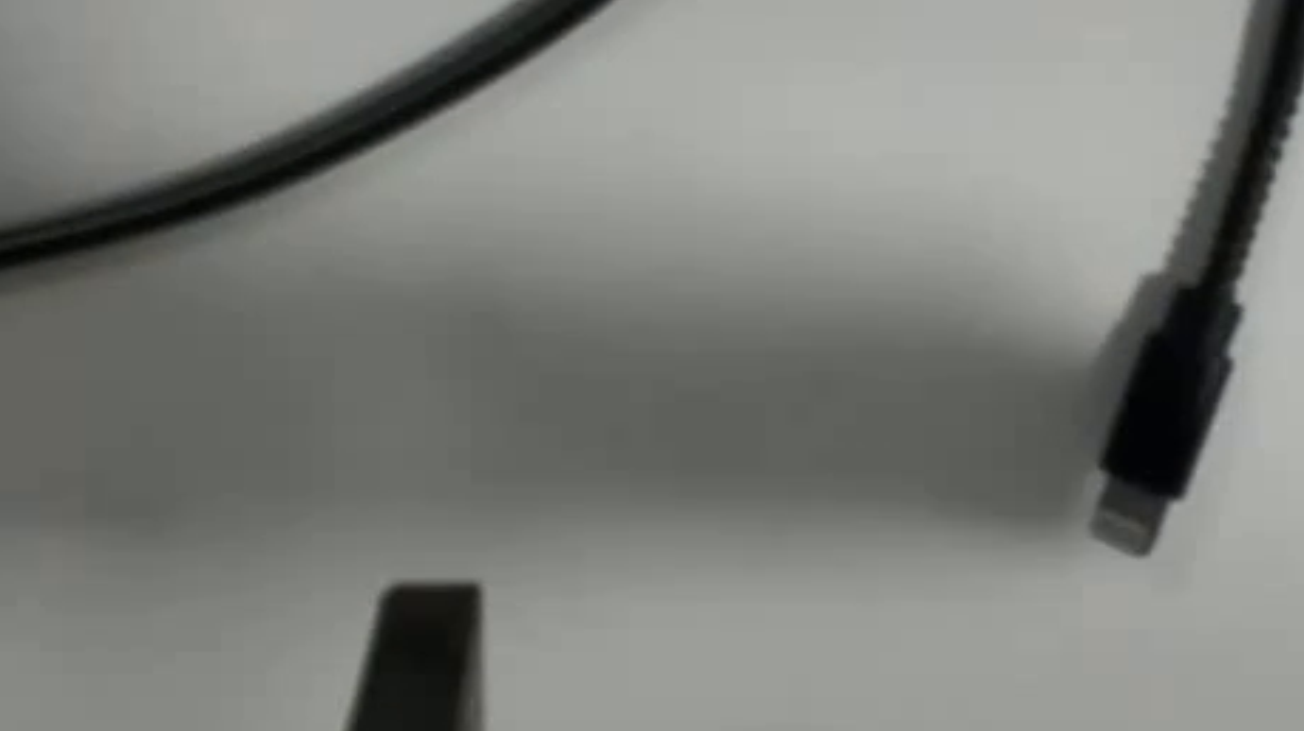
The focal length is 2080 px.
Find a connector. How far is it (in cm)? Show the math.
Location: (1186, 349)
Opposite edges: (1116, 549), (1213, 286)
Span in pixels = √((1213 − 1116)² + (549 − 286)²) = 280 px
Physical span ≈ 2.7 cm
Distance = focal length × physical span ÷ span in pixels = 2080 × 2.7 ÷ 280 = 20.1 cm
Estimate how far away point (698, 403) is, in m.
0.201
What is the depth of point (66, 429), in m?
0.198
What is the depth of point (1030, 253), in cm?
19.7
